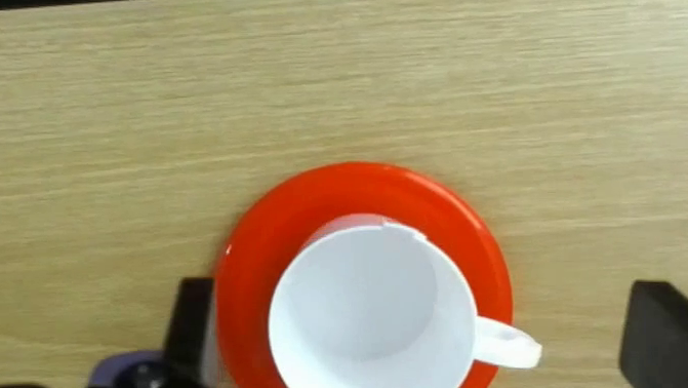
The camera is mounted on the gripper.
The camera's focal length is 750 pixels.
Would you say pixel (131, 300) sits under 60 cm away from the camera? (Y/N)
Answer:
Y.
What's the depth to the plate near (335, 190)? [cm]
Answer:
34.2 cm.
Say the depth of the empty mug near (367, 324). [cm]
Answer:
33.5 cm.
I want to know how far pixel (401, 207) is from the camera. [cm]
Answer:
34.5 cm.
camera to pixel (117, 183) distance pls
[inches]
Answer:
13.8 in.
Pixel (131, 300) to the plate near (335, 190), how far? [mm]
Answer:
113 mm.
